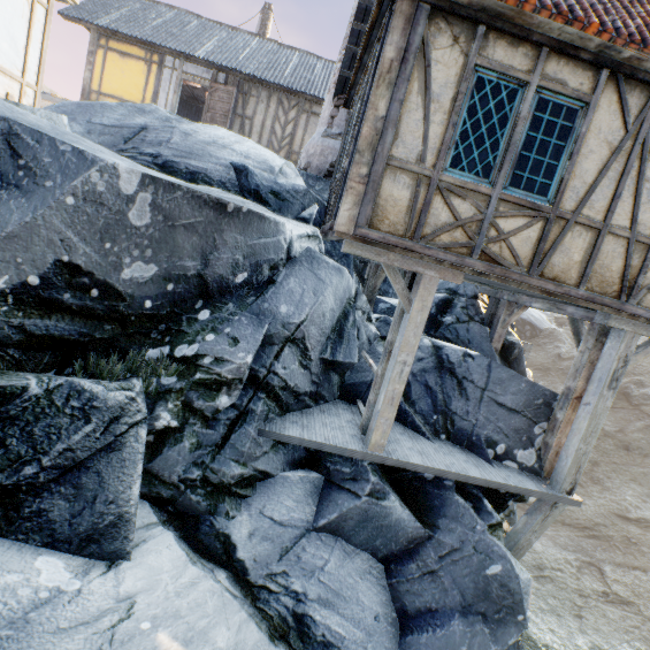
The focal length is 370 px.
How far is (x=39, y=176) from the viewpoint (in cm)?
314

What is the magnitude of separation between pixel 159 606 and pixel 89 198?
4.04m

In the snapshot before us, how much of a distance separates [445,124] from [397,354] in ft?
10.4

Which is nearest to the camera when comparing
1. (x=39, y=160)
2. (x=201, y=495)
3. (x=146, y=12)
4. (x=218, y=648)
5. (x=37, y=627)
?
(x=37, y=627)

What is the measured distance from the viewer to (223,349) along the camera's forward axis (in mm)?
4806

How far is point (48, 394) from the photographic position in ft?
11.1

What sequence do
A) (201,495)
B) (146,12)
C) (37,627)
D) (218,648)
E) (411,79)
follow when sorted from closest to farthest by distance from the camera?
(37,627), (218,648), (411,79), (201,495), (146,12)

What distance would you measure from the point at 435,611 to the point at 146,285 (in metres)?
6.17

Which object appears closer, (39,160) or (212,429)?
(39,160)

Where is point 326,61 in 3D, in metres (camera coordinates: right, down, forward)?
(0.04, -12.88, 17.54)

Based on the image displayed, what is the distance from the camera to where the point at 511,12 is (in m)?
4.25

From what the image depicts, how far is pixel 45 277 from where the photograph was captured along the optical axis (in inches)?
136

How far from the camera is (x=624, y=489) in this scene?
731 inches

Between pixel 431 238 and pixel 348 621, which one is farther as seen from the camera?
pixel 348 621

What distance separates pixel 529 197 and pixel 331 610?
6.34 metres

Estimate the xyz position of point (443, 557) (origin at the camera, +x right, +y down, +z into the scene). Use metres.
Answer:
(1.83, 3.59, 5.88)

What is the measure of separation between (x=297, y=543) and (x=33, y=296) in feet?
15.7

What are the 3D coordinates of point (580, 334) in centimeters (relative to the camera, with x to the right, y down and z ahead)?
(448, 15, 660)

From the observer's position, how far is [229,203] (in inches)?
179

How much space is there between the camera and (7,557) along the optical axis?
309 cm

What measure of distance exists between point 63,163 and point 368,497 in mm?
5709

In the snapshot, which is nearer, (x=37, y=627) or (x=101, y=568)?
(x=37, y=627)

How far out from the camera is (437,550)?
5.94 metres
